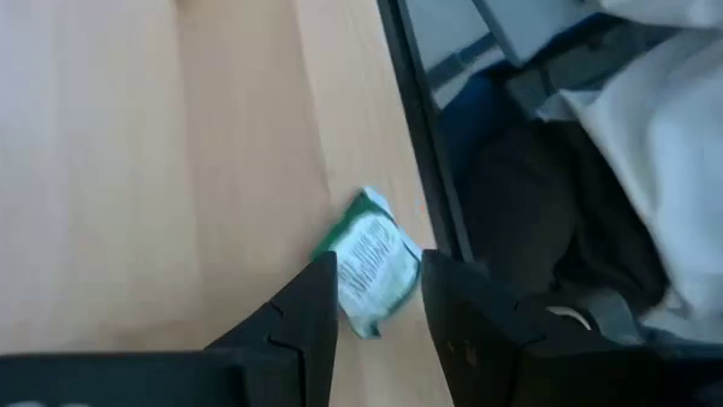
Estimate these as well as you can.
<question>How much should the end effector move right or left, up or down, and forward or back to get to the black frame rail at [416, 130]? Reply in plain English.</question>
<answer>Roughly 1.6 cm right, 3.0 cm up and 3.6 cm forward.</answer>
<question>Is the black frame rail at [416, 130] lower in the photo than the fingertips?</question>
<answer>No.</answer>
